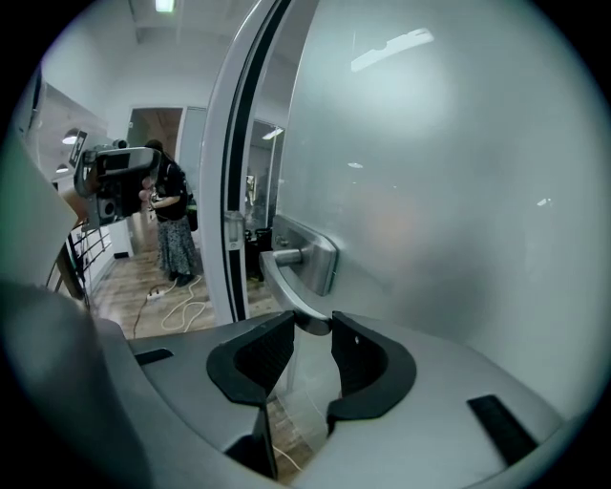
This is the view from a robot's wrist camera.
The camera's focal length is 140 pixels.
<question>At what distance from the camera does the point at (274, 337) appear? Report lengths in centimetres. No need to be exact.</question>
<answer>about 8 cm</answer>
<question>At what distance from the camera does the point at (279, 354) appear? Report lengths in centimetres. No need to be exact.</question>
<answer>about 8 cm</answer>
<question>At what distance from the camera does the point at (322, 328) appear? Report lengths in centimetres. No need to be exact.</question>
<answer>about 9 cm</answer>
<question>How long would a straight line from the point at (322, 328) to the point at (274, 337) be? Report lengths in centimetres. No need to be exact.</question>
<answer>about 4 cm</answer>
